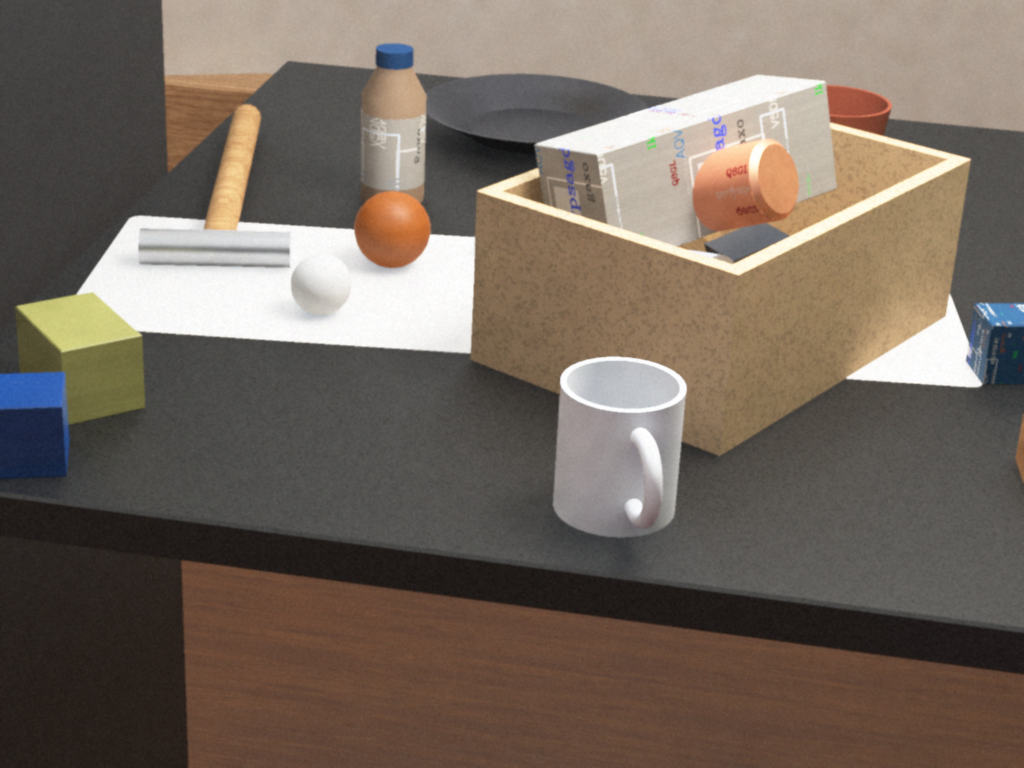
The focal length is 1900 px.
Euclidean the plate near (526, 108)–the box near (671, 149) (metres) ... 0.58
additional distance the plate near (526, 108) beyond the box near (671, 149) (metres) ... 0.56
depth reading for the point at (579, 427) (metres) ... 1.05
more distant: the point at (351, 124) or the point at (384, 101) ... point at (351, 124)
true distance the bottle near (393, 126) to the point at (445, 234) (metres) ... 0.10
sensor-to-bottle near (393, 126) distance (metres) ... 1.51
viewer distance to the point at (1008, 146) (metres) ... 1.75
